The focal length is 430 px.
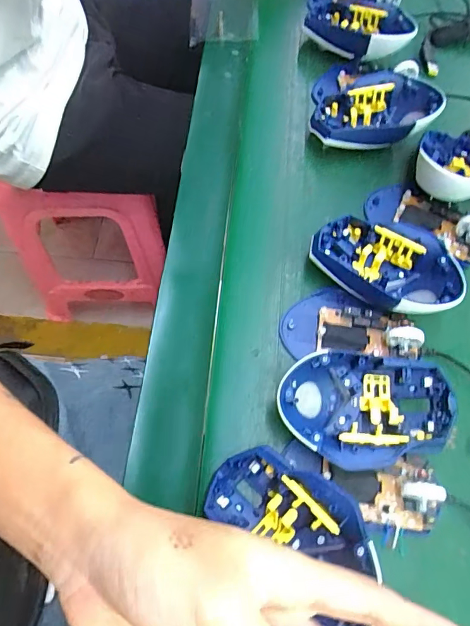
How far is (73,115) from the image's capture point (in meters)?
0.638

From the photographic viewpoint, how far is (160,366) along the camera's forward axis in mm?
336

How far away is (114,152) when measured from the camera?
67.2 cm

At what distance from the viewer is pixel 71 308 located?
1.116m

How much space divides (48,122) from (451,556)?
2.279ft

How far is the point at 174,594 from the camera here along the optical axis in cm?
16.0

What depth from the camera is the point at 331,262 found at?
13.62 inches

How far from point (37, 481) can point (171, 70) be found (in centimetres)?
92.1

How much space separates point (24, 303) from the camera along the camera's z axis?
1126 mm

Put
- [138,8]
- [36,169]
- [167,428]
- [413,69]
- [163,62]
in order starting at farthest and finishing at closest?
1. [163,62]
2. [138,8]
3. [36,169]
4. [413,69]
5. [167,428]

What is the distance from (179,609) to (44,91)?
65.8cm

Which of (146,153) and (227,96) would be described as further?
(146,153)

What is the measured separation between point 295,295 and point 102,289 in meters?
0.726

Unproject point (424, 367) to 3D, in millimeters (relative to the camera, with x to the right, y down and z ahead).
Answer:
(132, 38, 298)

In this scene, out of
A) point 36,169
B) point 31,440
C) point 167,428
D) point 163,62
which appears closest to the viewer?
point 31,440

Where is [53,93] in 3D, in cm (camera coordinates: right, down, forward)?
(-25.9, -31.3, 61.0)

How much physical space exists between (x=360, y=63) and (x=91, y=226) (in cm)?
95.2

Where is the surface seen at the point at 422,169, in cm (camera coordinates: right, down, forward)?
(16.0, -12.3, 36.6)

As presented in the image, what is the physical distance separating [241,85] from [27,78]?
1.064 feet

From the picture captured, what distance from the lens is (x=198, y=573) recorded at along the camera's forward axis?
166 millimetres

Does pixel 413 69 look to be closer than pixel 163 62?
Yes

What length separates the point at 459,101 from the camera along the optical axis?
431 millimetres

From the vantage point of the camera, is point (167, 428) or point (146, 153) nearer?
point (167, 428)
